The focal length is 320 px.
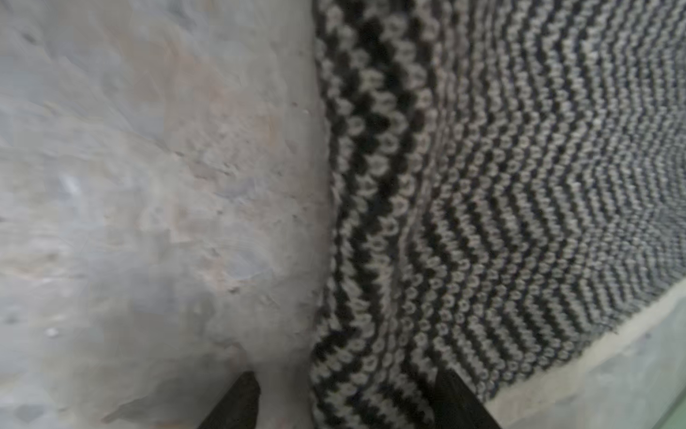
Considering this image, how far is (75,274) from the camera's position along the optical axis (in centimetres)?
7.8

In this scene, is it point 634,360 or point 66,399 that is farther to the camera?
point 634,360

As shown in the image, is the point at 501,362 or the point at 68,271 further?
the point at 501,362

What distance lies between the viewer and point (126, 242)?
0.080m

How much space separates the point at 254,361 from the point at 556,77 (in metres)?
0.132

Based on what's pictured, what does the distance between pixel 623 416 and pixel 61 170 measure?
0.352 m

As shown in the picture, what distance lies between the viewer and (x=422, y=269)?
0.356 ft

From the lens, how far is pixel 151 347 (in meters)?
0.088

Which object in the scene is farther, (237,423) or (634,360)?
(634,360)

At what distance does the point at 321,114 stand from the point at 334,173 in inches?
0.75

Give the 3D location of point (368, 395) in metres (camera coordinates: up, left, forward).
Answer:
(-0.053, -0.008, 0.104)

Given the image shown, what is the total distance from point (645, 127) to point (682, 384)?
0.290 meters

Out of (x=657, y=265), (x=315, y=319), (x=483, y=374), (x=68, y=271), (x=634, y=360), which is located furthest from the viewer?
(x=634, y=360)

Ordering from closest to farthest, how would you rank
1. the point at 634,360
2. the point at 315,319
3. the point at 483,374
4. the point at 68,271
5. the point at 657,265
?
the point at 68,271 < the point at 315,319 < the point at 483,374 < the point at 657,265 < the point at 634,360

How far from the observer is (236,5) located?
0.258 ft

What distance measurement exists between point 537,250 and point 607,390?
0.171 meters

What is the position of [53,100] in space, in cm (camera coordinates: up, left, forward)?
(2.3, 6.3, 6.9)

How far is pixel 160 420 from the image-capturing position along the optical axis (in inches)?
3.67

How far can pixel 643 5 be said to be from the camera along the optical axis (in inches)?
4.39

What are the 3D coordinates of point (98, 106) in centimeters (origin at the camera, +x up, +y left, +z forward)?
(2.3, 5.6, 7.2)

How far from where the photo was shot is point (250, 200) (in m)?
0.091

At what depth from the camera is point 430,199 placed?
0.101 metres
